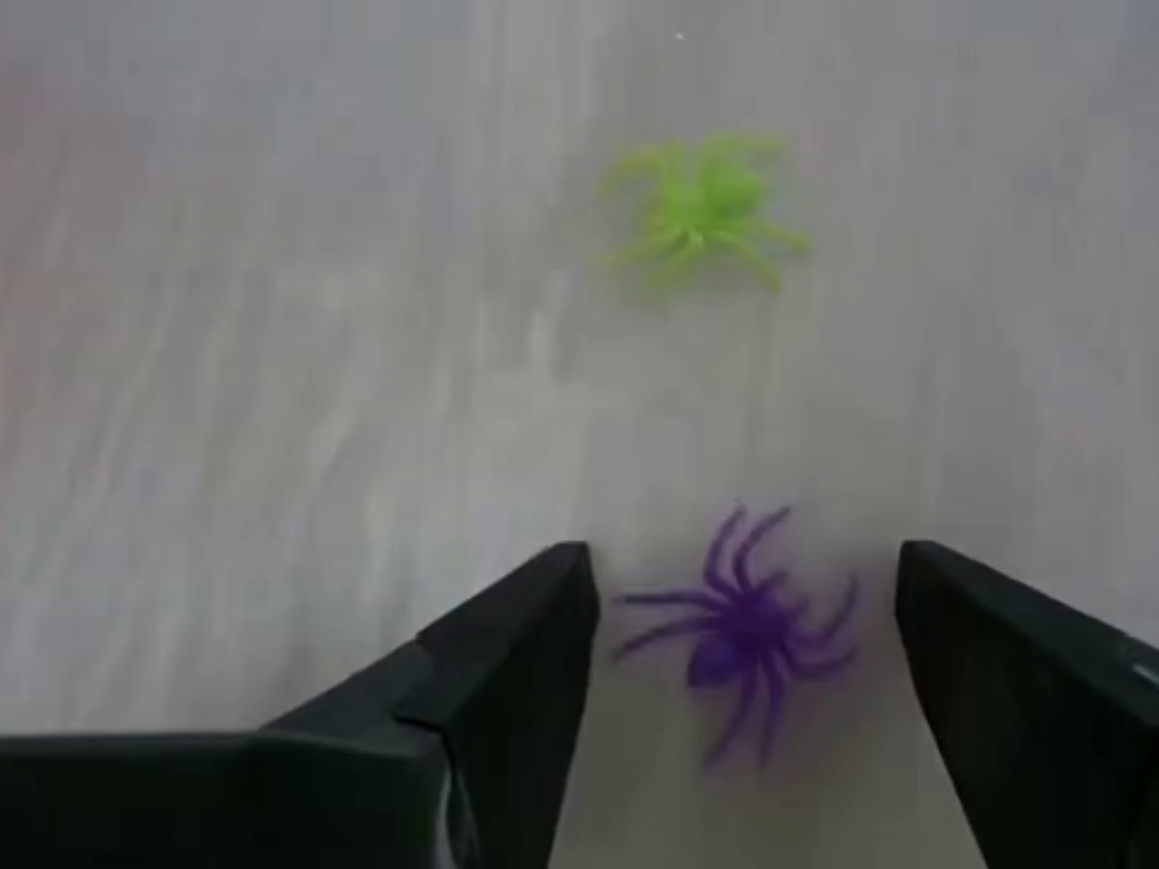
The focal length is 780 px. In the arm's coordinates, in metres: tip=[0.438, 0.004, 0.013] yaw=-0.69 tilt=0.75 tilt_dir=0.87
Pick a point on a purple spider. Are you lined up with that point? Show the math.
Purple spider: at (740, 631)
Going straight down, the gripper lands at: (743, 577)
Error right in the picture ≈ -0.001 m
Error up in the picture ≈ -0.008 m
Picture right, in the arm's axes = (cos(yaw), sin(yaw)) = (cos(-0.69), sin(-0.69)) = (0.771, -0.637)
Picture up, in the arm's axes = (-sin(yaw), cos(yaw)) = (0.637, 0.771)
Move = error right × picture right + error up × picture up = -0.001 × (0.771, -0.637) + (-0.008) × (0.637, 0.771) = (-0.006, -0.006) m
Target = tip + move = (0.438, 0.004) + (-0.006, -0.006) = (0.432, -0.002) m
Distance to move = √((-0.006)² + (-0.006)²) = 0.008 m
Lined up (within 0.02 m)? 0.008 < 0.02, so yes
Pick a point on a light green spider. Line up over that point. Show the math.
Light green spider: at (701, 208)
Going straight down, the gripper lands at: (743, 577)
Error right in the picture ≈ -0.005 m
Error up in the picture ≈ 0.058 m
Picture right, in the arm's axes = (cos(yaw), sin(yaw)) = (cos(-0.69), sin(-0.69)) = (0.771, -0.637)
Picture up, in the arm's axes = (-sin(yaw), cos(yaw)) = (0.637, 0.771)
Move = error right × picture right + error up × picture up = -0.005 × (0.771, -0.637) + 0.058 × (0.637, 0.771) = (0.033, 0.048) m
Target = tip + move = (0.438, 0.004) + (0.033, 0.048) = (0.471, 0.052) m
Distance to move = √(0.033² + 0.048²) = 0.058 m
Lined up to begin with (within 0.02 m)? 0.058 ≥ 0.02, so no
